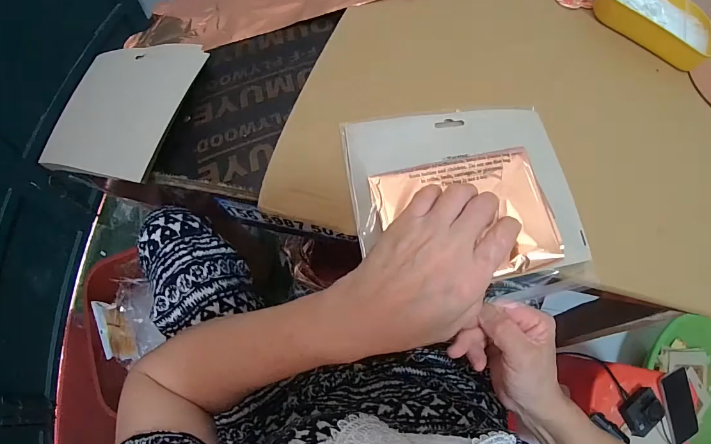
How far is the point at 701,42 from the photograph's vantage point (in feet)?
1.11

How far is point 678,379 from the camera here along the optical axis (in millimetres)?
530

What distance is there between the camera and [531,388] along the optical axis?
0.918 ft

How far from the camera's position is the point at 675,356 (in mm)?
894

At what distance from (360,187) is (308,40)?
215 millimetres

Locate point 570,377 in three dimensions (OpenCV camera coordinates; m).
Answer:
(0.413, 0.305, 0.641)

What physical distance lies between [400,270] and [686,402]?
0.76 m

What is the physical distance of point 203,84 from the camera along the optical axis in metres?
0.42

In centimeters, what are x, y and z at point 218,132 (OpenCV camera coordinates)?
(-14.7, -9.5, 39.1)

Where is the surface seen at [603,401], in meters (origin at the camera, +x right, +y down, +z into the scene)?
(0.446, 0.331, 0.562)

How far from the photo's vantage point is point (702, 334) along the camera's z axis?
3.789 feet

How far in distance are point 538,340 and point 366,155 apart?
22.5cm

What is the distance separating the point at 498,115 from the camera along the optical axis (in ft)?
1.17

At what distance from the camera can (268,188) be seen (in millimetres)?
350

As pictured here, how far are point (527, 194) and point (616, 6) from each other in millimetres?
326

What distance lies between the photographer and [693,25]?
13.72 inches
